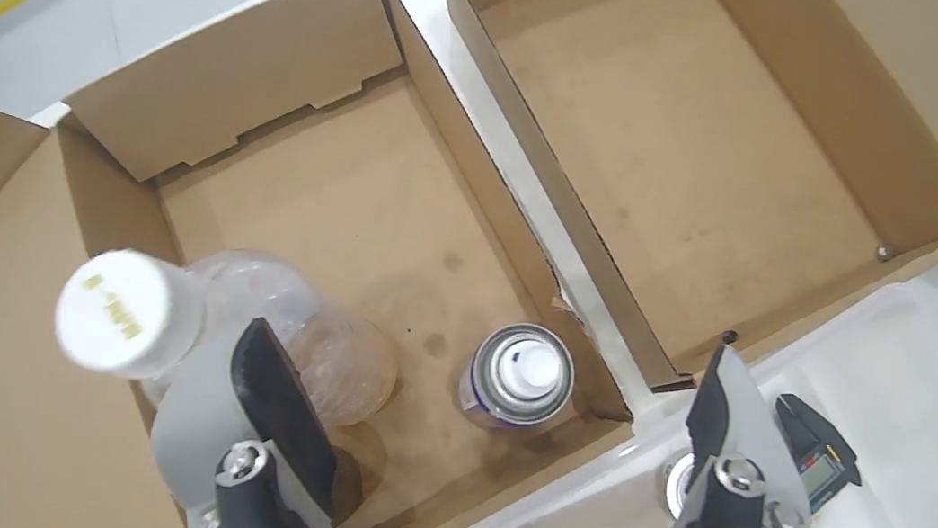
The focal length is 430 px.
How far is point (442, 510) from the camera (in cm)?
23.3
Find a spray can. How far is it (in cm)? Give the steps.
Location: (521, 374)
Edges: (515, 324), (515, 426)
Span in pixels = 426 − 324 = 102 px
Actual span ≈ 4.2 cm
Distance = focal length × actual span ÷ span in pixels = 430 × 4.2 ÷ 102 = 17.7 cm
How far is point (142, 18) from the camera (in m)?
1.333
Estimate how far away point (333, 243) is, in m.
0.294
